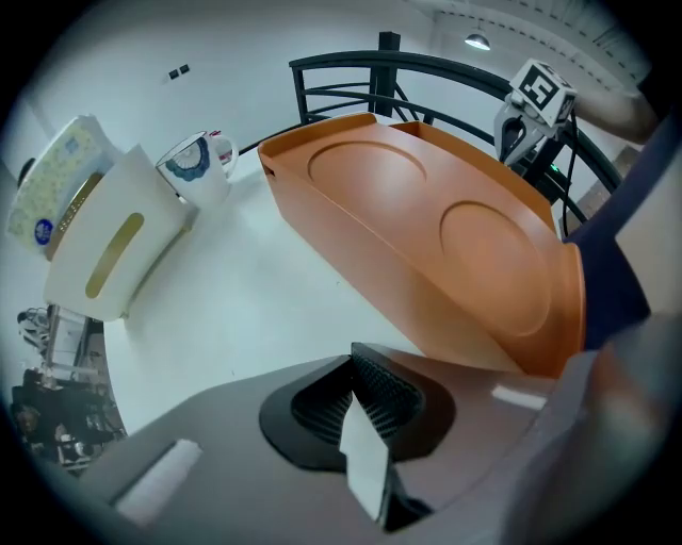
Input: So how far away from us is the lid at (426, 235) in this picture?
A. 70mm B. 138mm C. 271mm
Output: A
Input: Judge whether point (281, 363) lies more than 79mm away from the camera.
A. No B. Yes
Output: B
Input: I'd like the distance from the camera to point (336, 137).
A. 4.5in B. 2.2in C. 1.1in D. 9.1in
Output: A
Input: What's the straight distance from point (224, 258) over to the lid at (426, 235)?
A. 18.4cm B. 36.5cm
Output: A
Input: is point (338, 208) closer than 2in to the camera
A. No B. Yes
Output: A
